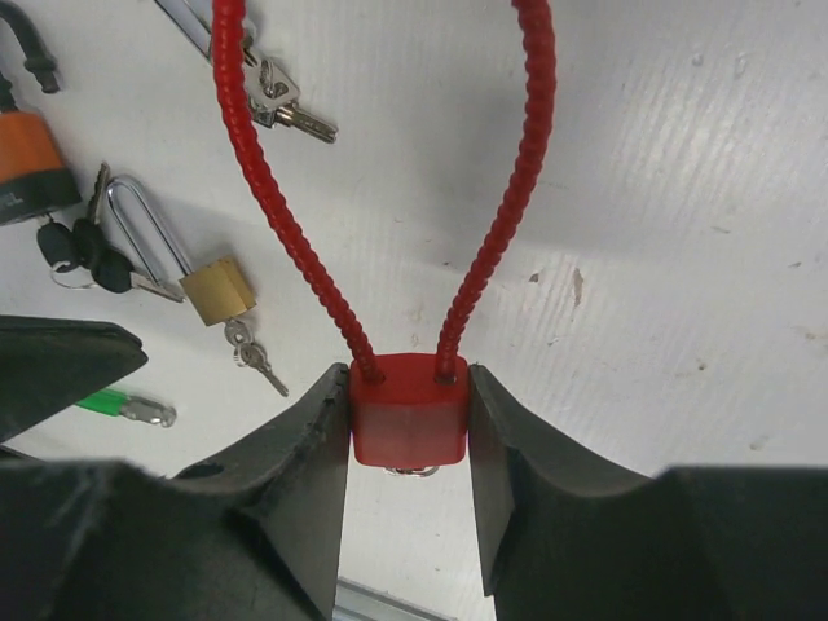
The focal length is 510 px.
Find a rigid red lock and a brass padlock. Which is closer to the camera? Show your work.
Rigid red lock: pixel (409, 419), depth ≈ 13.3 cm
Brass padlock: pixel (220, 291), depth ≈ 22.9 cm
Compare the depths: 13.3 < 22.9
Closer: rigid red lock
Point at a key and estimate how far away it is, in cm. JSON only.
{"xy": [249, 355], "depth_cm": 25.4}
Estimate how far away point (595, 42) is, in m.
0.155
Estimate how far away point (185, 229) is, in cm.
23.3
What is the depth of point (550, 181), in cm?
17.8
